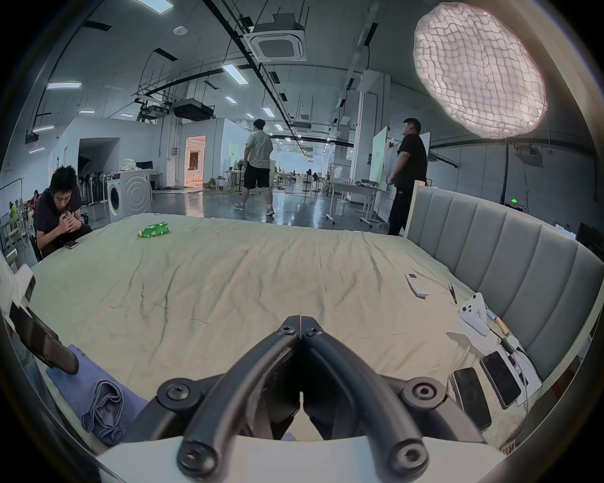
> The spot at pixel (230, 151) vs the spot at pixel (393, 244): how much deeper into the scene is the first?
5.46 metres
